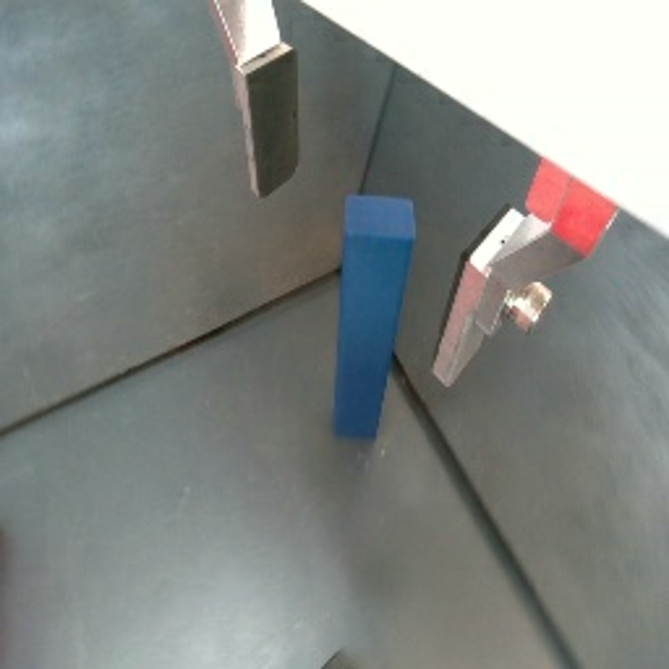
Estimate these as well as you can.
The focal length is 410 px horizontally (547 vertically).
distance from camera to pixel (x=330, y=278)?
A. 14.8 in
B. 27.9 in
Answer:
A.
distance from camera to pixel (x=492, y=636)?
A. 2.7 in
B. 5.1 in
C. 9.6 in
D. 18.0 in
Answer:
C.
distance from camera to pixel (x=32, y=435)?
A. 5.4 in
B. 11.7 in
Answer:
B.
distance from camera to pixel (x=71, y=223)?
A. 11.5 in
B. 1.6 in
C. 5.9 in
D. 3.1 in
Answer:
A.
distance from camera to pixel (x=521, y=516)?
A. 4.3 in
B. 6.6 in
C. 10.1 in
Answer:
C.
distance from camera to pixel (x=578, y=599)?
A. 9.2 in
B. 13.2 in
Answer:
A.
